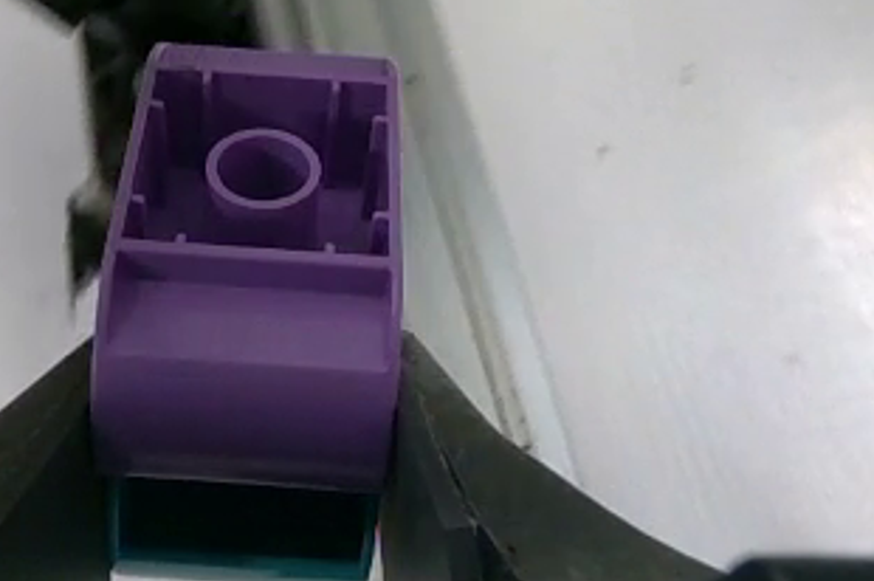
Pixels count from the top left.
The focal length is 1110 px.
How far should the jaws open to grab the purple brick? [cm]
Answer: 3.1
